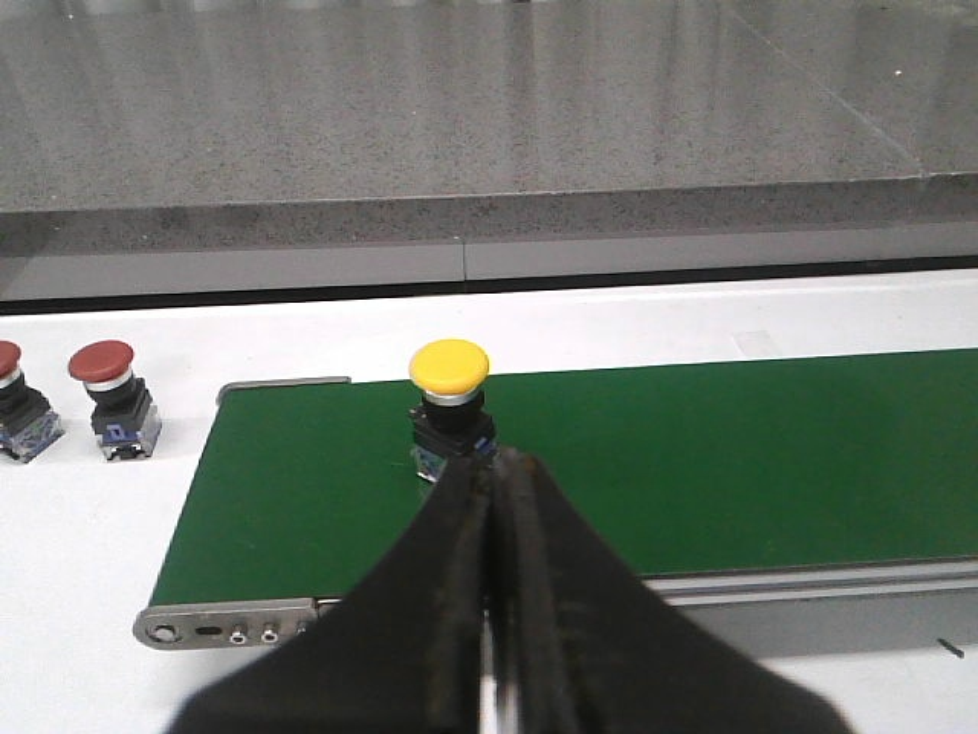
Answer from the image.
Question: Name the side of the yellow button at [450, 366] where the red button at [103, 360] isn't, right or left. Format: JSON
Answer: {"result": "right"}

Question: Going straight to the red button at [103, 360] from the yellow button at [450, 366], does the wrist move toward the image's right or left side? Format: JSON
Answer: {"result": "left"}

